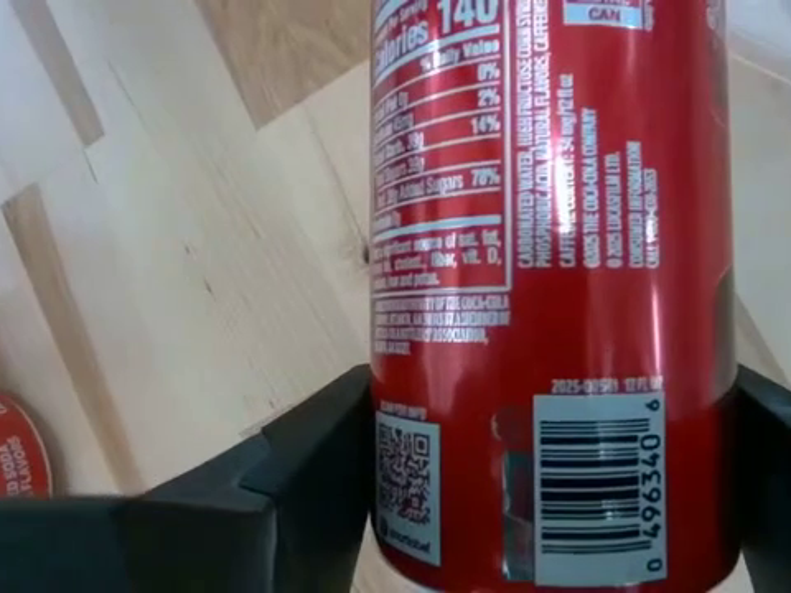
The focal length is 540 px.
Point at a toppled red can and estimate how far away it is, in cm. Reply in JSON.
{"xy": [551, 247], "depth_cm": 6.8}
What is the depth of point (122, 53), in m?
0.16
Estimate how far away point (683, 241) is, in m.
0.07
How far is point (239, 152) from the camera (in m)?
0.15
